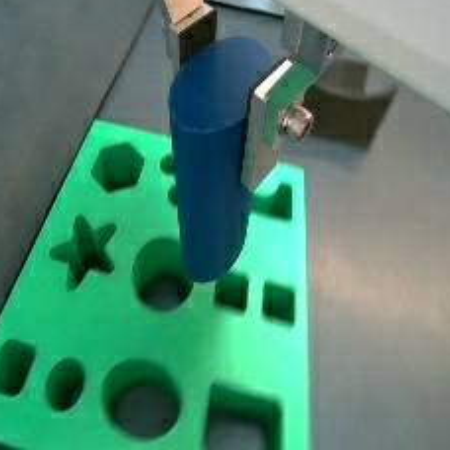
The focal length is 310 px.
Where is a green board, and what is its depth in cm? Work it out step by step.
Position in the image: (85, 322)
Edge pixels: (16, 286), (304, 286)
Apparent size = 304 - 16 = 288 px
Real size: about 23.7 cm
Distance = focal length * real size / apparent size = 310 * 23.7 / 288 = 25.5 cm
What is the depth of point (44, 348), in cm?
22.6
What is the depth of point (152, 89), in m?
0.46
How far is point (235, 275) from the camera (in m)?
0.27
